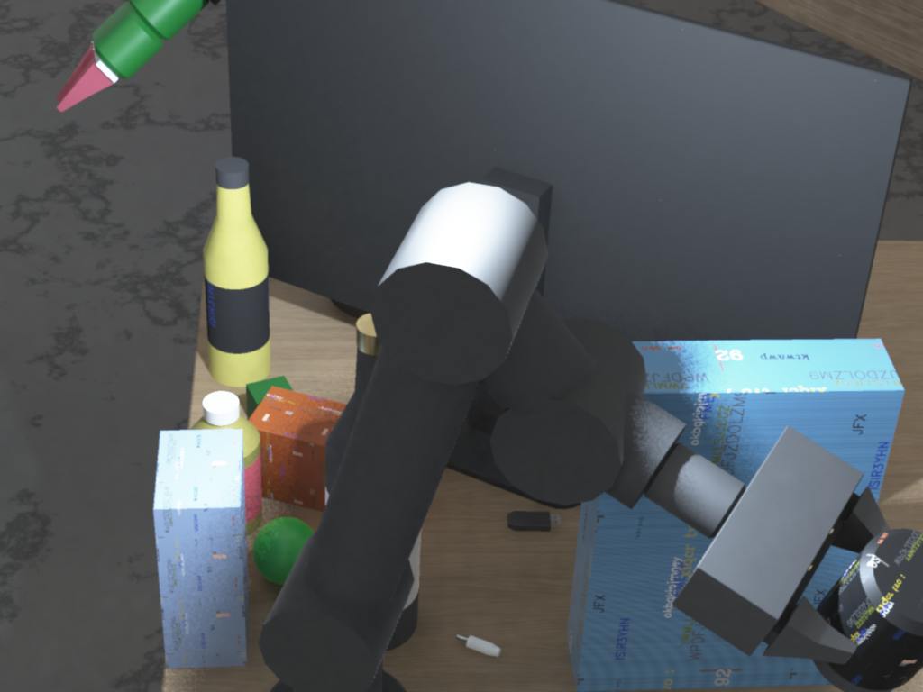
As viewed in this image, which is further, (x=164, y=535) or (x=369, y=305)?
(x=369, y=305)

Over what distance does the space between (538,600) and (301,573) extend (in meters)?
0.301

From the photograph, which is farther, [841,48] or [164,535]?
[841,48]

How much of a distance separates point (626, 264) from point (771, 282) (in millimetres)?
129

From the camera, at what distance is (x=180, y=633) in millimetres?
1374

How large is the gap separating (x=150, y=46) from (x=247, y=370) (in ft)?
1.053

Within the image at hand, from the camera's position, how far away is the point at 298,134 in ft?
5.248

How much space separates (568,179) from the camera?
1478 millimetres

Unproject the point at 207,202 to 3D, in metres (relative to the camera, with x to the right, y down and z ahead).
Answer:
(-0.547, -0.310, 3.764)

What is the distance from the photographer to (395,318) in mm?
1038

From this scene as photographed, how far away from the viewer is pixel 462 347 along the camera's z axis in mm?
1037

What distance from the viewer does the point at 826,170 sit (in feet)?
4.444

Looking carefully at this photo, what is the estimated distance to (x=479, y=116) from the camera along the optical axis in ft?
4.886

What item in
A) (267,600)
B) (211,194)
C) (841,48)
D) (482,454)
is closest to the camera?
(267,600)

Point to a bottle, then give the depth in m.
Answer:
[236, 283], 1.626 m

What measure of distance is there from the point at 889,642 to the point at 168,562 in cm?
54.7

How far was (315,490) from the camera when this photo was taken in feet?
5.062

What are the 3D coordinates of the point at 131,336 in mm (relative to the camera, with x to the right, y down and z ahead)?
(-635, -18, 3358)
